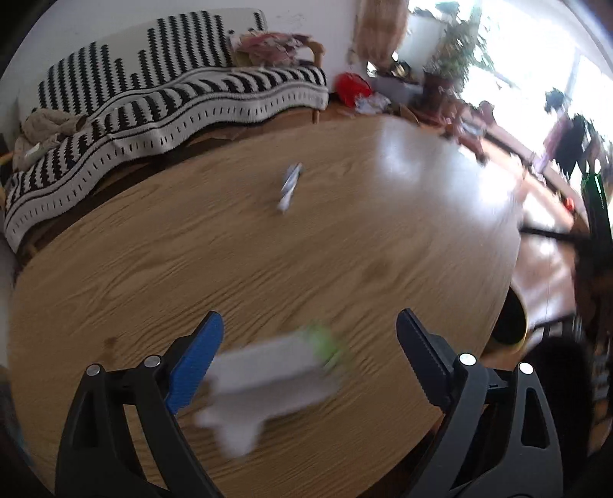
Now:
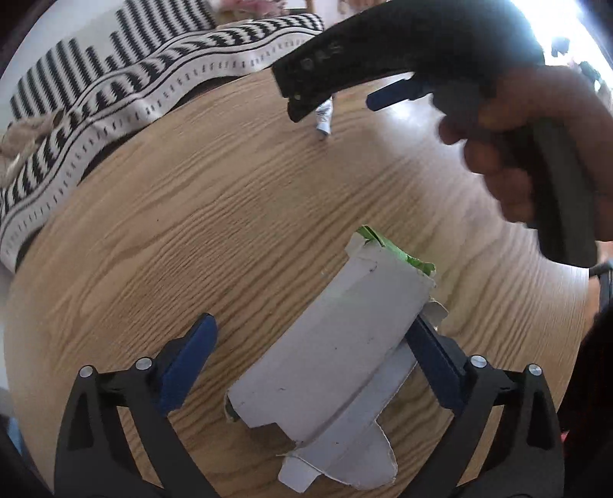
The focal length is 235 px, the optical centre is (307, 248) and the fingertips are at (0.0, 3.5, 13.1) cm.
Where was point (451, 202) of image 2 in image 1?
[351, 265]
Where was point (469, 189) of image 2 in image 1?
[371, 256]
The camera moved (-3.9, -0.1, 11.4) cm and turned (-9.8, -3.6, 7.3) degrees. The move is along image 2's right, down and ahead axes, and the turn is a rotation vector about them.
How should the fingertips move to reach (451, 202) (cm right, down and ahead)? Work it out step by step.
Match in image 1: (351, 265)
Lens distortion: too large to triangulate
Depth by eye ≈ 15.9 cm
Right of the camera ≈ 11.4 cm
Down from the camera ≈ -3.6 cm
Offset = (right, down, depth) - fingertips = (11.4, -3.6, 15.9) - (0.0, 3.5, 13.1) = (11.4, -7.1, 2.8) cm
Between the fingers? no
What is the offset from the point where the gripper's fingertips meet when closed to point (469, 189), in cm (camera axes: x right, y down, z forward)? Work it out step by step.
Match in image 1: (371, 256)
Lens distortion: too large to triangulate
Depth by eye ≈ 16.6 cm
Right of the camera ≈ 14.3 cm
Down from the camera ≈ -5.1 cm
Offset = (right, down, depth) - fingertips = (14.3, -5.1, 16.6) - (0.0, 3.5, 13.1) = (14.3, -8.6, 3.5) cm
Between the fingers? no
